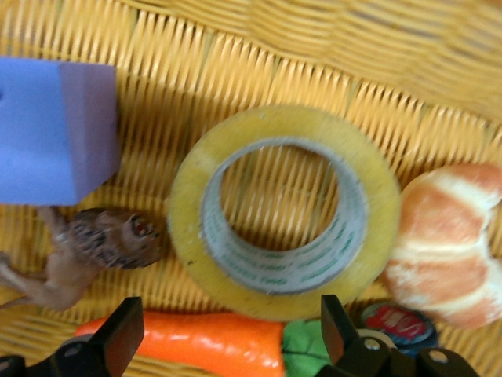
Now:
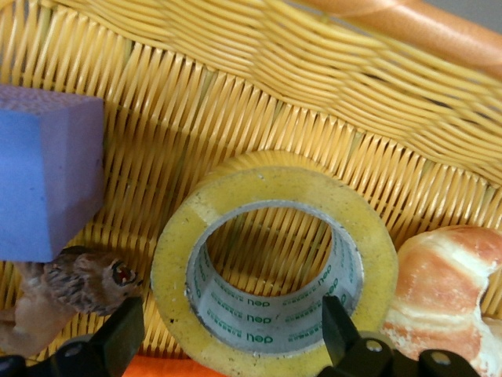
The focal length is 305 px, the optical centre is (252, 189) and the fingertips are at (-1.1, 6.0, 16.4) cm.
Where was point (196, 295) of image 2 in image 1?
[210, 239]
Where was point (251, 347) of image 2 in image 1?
[265, 288]
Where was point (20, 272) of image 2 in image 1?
[49, 229]
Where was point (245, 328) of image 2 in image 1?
[260, 274]
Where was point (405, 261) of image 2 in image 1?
[408, 199]
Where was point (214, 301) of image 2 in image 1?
[229, 250]
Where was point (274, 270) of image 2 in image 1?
[283, 226]
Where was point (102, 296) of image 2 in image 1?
[123, 247]
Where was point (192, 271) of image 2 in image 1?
[206, 214]
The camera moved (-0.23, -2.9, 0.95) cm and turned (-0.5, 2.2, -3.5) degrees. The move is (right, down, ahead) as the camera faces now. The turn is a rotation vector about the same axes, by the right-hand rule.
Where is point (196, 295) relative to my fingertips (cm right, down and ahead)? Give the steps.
In image 1: (210, 239)
Lens distortion: small
With the camera's turn undone = (210, 239) rotated by (0.5, -2.2, 3.5) degrees = (195, 234)
Shift in y = 234 - 295 = -61 px
Pixels from centre = 234 - 189 = 45 px
Depth = (focal length × move down - pixels from centre × move ahead) / shift = (305 × (-2.9) - 45 × 0.95) / (-61) = (-884.5 - 42.75) / (-61) = -927.25 / (-61) = 15.2 cm
Right of the camera = (x - centre x) × depth / focal length = (196 - 252) × 15.2 / 305 = -2.8 cm
Down from the camera = (y - centre y) × depth / focal length = (295 - 189) × 15.2 / 305 = 5.3 cm
Offset = (right, down, depth) - fingertips = (-2.8, 5.3, 15.2) - (-1.1, 6.0, 16.4) = (-1.7, -0.7, -1.2) cm
Between the fingers? yes
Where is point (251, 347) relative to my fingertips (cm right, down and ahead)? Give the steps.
In image 1: (265, 288)
Lens distortion: small
With the camera's turn undone = (265, 288) rotated by (0.5, -2.2, 3.5) degrees = (247, 285)
Shift in y = 285 - 347 = -62 px
Pixels from centre = 285 - 189 = 96 px
Depth = (focal length × move down - pixels from centre × move ahead) / shift = (305 × (-2.9) - 96 × 0.95) / (-62) = (-884.5 - 91.2) / (-62) = -975.7 / (-62) = 15.7 cm
Right of the camera = (x - centre x) × depth / focal length = (251 - 252) × 15.7 / 305 = -0.1 cm
Down from the camera = (y - centre y) × depth / focal length = (347 - 189) × 15.7 / 305 = 8.1 cm
Offset = (right, down, depth) - fingertips = (-0.1, 8.1, 15.7) - (-1.1, 6.0, 16.4) = (1.0, 2.1, -0.7) cm
Between the fingers? no
